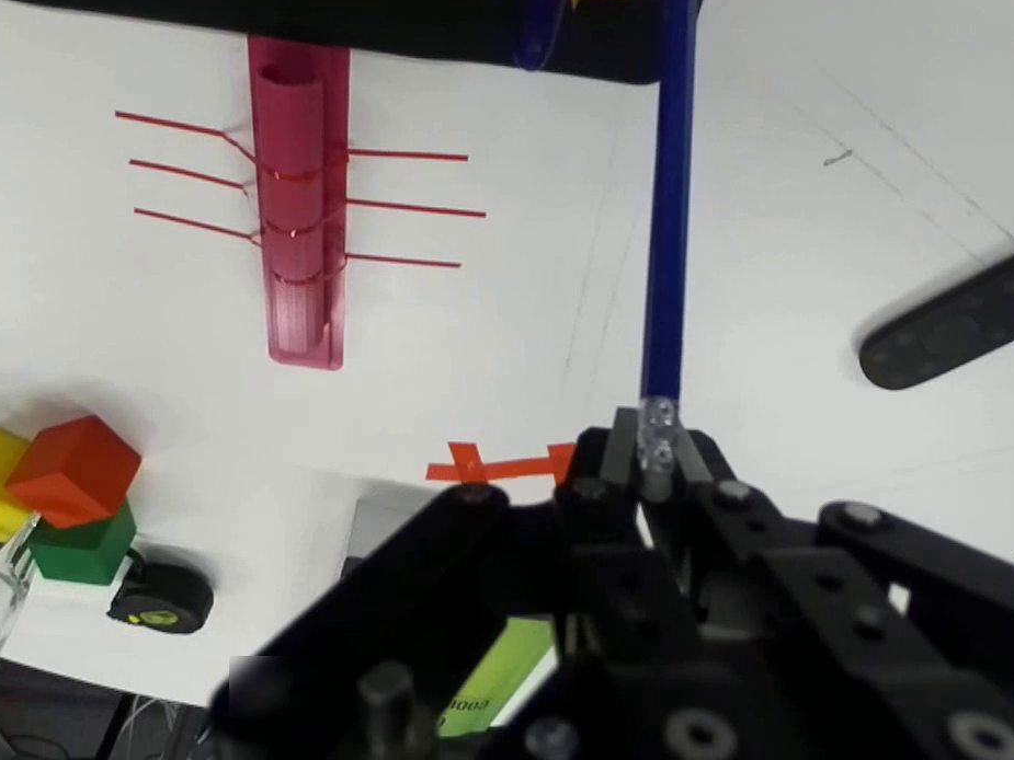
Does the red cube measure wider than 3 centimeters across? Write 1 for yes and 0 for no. 1
